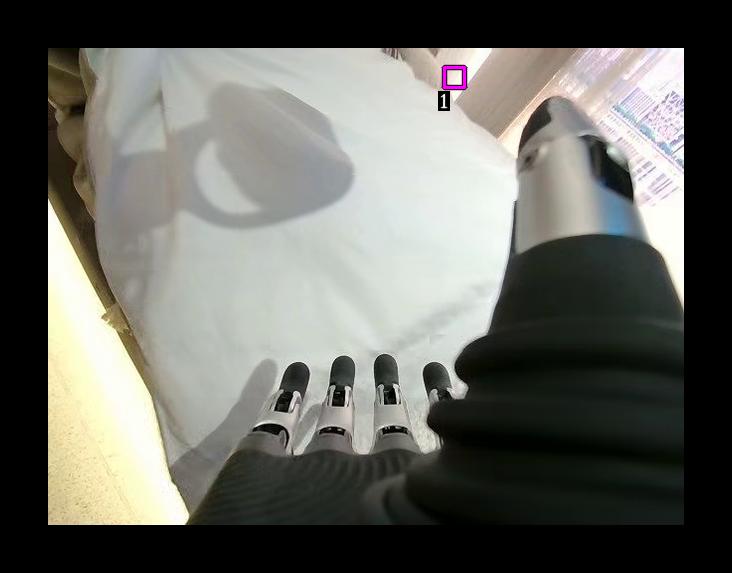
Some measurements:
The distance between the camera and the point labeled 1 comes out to 244 centimeters.
